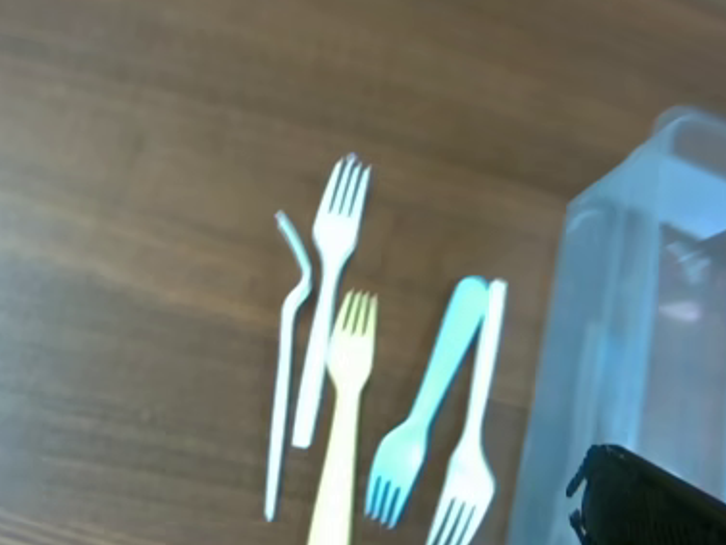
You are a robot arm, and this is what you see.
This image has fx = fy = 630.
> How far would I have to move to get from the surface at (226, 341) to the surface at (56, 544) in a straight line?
129 mm.
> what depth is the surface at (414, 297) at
391 mm.
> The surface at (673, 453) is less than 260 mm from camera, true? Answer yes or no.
No.
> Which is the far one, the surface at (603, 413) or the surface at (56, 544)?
The surface at (603, 413).
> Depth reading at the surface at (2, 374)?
302 mm.
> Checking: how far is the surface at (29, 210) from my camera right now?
331 mm.
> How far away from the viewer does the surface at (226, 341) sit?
345 mm.
